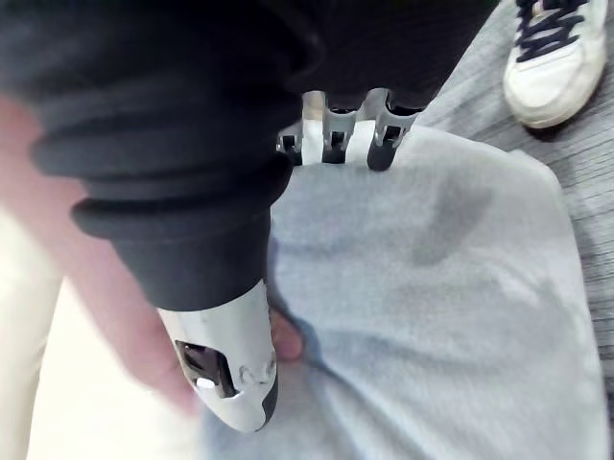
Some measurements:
Now determine: the point at (591,20) or the point at (369,175), which is farther from the camera?
Answer:
the point at (591,20)
Now determine: the point at (351,245) or the point at (316,82), which is farther from the camera?
Answer:
the point at (351,245)
Now determine: the point at (400,168) or the point at (139,263), which is farther from the camera?
Answer:
the point at (400,168)
Depth estimate for the point at (585,389), please. Report lengths in mm.
Answer:
about 152 mm
Roughly how far is the point at (400,168) from the point at (591,20) in the actual scene? Report lengths in mm.
Answer:
about 383 mm
Judging from the image, how far is the point at (139,263) from the point at (316,82)? Report lengths in mm.
Answer:
about 60 mm
